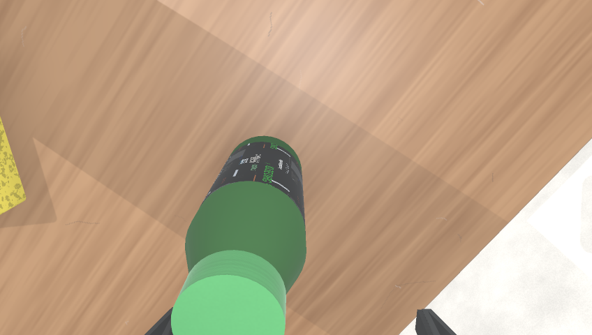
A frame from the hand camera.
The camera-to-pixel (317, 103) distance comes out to 8.8 in.
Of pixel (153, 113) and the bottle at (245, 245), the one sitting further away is pixel (153, 113).
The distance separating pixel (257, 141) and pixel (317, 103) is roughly 1.6 in.
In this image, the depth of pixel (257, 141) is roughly 8.5 in.
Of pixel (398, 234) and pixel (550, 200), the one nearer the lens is pixel (398, 234).
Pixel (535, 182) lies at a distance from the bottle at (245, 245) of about 7.6 in.
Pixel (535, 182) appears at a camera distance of 9.3 in.
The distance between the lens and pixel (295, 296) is 10.2 in.
